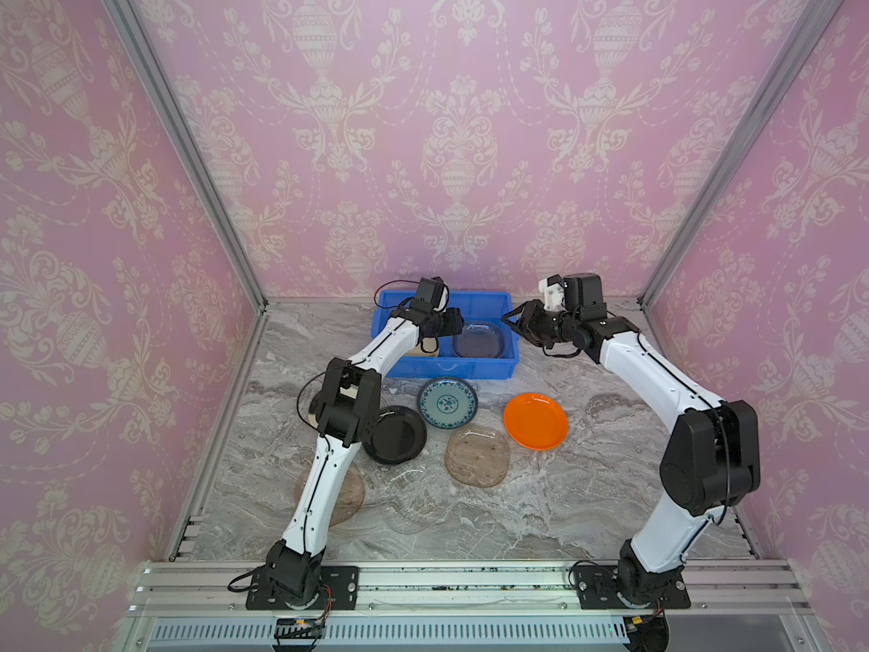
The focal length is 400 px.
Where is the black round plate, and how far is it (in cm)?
(389, 439), 94.6 cm
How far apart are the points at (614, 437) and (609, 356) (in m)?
0.41
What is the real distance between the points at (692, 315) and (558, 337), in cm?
54.1
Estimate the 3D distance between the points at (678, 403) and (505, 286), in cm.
77.1
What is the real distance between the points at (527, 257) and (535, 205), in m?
0.17
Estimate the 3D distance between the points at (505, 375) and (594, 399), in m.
0.23
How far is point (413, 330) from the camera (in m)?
0.80
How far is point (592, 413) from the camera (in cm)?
99.3
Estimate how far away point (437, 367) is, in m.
1.05
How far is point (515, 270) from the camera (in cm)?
119.0
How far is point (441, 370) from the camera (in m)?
1.05
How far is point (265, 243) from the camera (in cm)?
112.0
